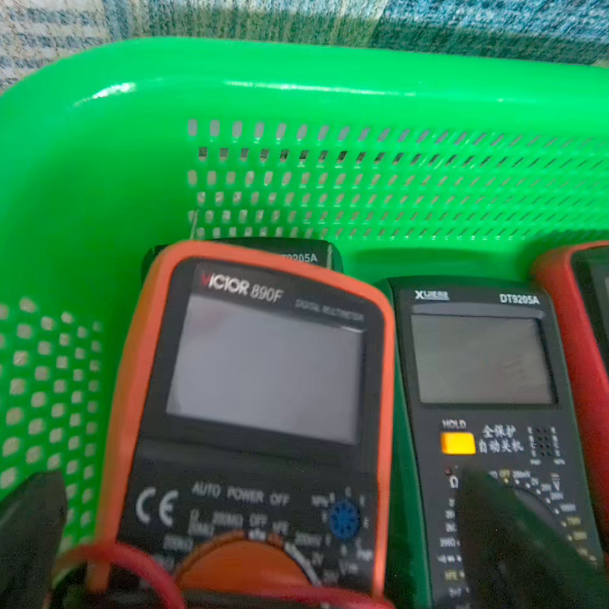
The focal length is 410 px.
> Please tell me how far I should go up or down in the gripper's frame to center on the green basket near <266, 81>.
0.077 m up
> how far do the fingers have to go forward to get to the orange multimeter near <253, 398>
0.018 m
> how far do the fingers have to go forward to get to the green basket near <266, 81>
0.067 m
